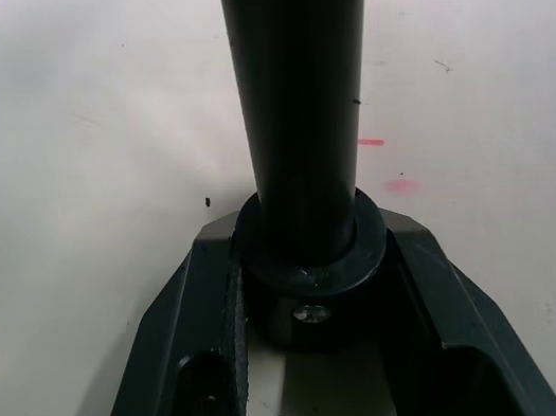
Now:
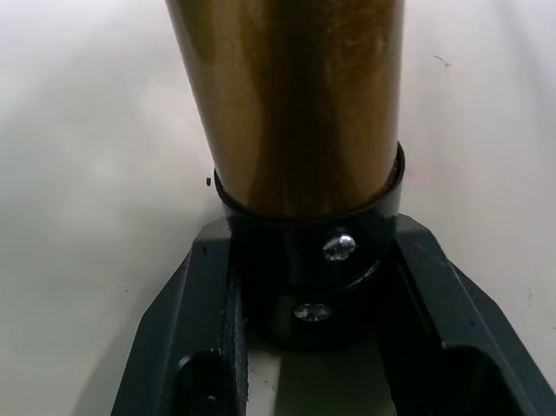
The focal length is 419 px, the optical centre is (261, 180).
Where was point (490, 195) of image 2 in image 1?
[500, 204]
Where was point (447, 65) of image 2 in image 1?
[448, 70]
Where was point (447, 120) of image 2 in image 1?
[451, 126]
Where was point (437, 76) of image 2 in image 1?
[439, 81]
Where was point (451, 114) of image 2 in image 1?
[455, 121]
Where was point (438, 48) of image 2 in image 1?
[438, 51]
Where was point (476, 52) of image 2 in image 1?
[476, 55]
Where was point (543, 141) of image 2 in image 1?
[550, 146]
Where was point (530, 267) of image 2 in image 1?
[545, 280]
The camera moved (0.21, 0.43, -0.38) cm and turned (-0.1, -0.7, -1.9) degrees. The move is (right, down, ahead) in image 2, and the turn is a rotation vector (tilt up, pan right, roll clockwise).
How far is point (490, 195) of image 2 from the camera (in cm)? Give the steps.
In image 1: (500, 204)
Lens distortion: small
With the camera's turn undone = (500, 204) rotated by (0.1, 0.7, 1.9) degrees = (506, 211)
Shift in x = 506 - 490 = 16 px
Pixels from centre = 506 - 261 = 245 px
Depth = (focal length · move right - pixels from centre · move ahead) / shift = (419 · 0.21 - 245 · (-0.38)) / 16 = (87.99 - (-93.1)) / 16 = 181.09 / 16 = 11.3 cm
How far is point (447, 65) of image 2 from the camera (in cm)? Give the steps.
In image 1: (448, 70)
Lens distortion: small
With the camera's turn undone = (448, 70) rotated by (0.1, 0.7, 1.9) degrees = (458, 75)
Shift in x = 458 - 447 = 11 px
Pixels from centre = 458 - 261 = 197 px
Depth = (focal length · move right - pixels from centre · move ahead) / shift = (419 · 0.21 - 197 · (-0.38)) / 11 = (87.99 - (-74.86)) / 11 = 162.85 / 11 = 14.8 cm
